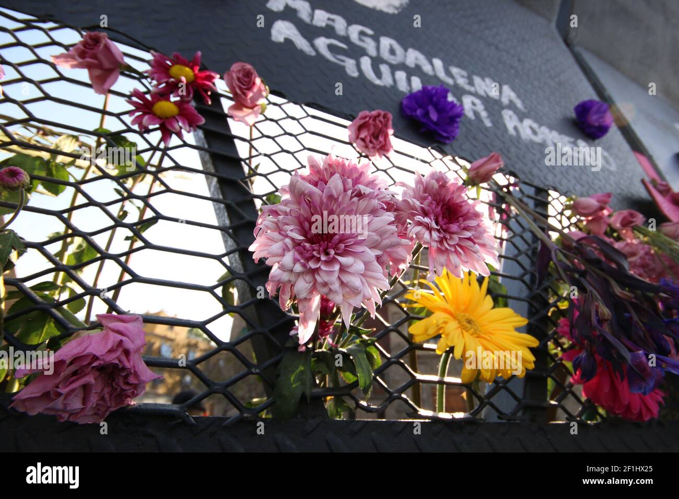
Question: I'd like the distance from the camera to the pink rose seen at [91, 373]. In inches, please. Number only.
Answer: 9.1

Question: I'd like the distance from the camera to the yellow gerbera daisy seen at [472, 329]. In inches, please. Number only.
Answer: 13.6

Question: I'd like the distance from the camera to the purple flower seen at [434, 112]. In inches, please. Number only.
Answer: 18.2

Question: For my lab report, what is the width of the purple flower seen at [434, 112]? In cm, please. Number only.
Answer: 5.7

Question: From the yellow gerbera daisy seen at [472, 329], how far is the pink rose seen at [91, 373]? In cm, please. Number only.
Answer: 23.5

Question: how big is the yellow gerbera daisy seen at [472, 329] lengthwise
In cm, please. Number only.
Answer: 9.6

